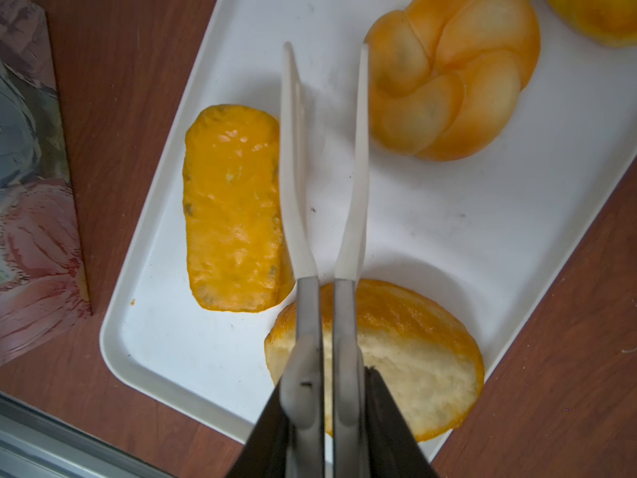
<question>Which way should you move, and how far in each direction, so you point directly at the golden ridged bread roll at pixel <453, 52>?</question>
<answer>Translate 60 millimeters to the right and 104 millimeters up.</answer>
<question>From the tips of the fingers, how far forward along the approach axis is the golden ridged bread roll at pixel <453, 52>?</question>
<answer>It's 97 millimeters.</answer>
